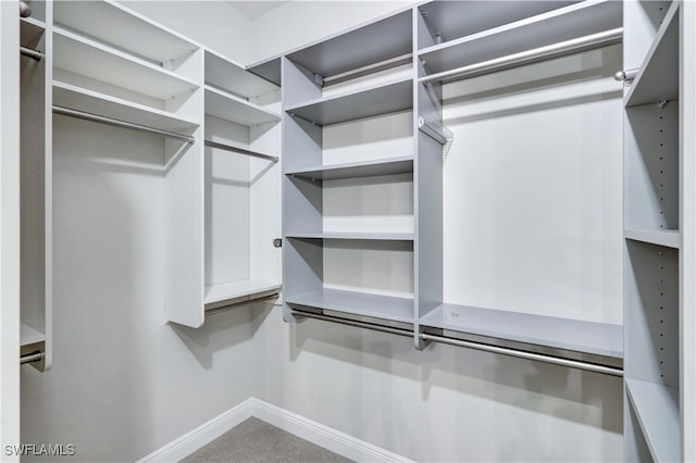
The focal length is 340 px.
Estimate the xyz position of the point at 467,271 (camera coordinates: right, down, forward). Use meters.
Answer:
(0.60, 0.20, 1.70)

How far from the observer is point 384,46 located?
5.80ft

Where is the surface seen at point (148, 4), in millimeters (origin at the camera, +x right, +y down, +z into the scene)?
(-1081, -1228, 1846)

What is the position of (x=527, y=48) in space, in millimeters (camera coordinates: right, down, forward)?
(793, -808, 1502)

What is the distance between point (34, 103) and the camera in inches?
47.3

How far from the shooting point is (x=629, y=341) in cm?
110

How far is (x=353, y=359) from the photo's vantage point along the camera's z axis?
205 cm

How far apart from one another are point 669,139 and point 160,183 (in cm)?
225

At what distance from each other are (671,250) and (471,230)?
2.44 feet

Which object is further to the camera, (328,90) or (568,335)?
(328,90)

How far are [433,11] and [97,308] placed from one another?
211 centimetres

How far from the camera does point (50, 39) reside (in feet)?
3.92

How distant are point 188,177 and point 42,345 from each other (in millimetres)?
968

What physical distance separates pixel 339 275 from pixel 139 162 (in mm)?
1278

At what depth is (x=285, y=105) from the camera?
189 cm

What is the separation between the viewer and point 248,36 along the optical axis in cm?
246

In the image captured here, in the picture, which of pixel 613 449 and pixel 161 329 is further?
pixel 161 329

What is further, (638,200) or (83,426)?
(83,426)

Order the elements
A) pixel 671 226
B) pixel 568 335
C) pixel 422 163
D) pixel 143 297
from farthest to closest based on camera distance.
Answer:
pixel 143 297
pixel 422 163
pixel 568 335
pixel 671 226

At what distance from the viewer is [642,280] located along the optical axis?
43.3 inches

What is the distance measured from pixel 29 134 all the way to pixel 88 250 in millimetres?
648

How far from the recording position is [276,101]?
2.34 meters

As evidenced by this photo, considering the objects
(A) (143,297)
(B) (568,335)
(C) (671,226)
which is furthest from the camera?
(A) (143,297)
